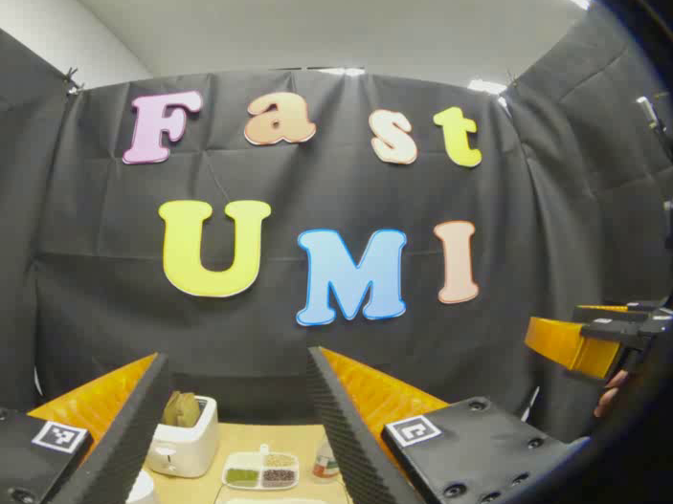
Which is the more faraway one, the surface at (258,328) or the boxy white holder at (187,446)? Probably the surface at (258,328).
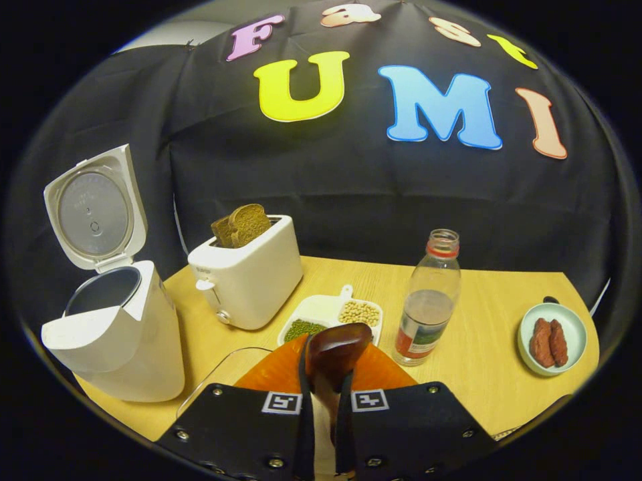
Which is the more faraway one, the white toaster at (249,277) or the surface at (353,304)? Probably the surface at (353,304).
